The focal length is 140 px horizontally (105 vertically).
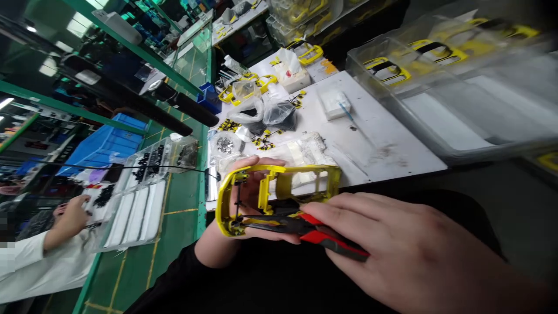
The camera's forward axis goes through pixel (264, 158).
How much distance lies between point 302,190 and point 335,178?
0.09m

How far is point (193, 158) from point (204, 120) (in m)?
0.23

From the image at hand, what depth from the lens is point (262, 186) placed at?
0.17 meters

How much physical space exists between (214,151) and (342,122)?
0.45 m

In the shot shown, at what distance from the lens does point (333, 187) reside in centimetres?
28.1

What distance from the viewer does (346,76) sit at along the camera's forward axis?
1.429 feet

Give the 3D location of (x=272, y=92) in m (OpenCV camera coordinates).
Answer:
(0.032, -0.370, 0.584)

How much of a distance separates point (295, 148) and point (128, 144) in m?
1.21

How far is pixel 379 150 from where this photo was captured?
12.36 inches

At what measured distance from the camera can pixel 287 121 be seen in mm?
427

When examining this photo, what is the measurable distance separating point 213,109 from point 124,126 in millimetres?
808

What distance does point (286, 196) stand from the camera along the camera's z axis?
0.798 feet

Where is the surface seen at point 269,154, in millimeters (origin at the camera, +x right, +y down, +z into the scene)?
(13, -15, 426)

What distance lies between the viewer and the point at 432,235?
0.09m

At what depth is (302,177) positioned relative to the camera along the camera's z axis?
13.65 inches

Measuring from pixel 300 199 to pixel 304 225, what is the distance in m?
0.11

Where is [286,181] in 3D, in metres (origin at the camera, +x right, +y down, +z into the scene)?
(0.038, 0.053, 0.241)

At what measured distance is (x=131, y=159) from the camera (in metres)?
1.02
